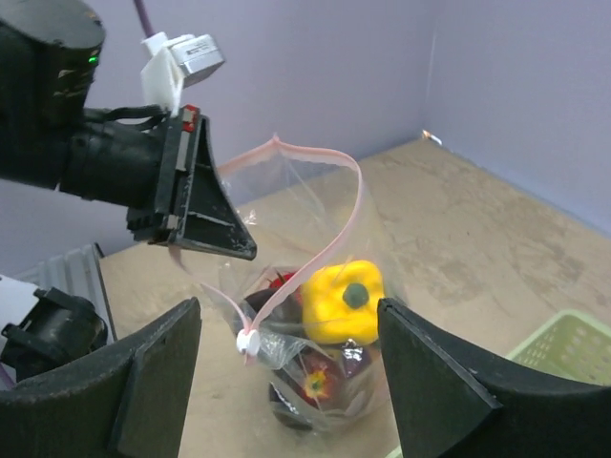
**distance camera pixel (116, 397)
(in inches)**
Somewhere near 2.9 inches.

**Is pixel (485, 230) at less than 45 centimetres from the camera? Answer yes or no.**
no

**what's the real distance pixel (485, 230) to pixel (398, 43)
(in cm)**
Approximately 39.7 centimetres.

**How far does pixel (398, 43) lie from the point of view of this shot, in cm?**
80.1 centimetres.

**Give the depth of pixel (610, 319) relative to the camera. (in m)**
Roughly 0.523 metres from the viewpoint.

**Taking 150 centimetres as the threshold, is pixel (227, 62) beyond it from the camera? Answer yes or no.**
no

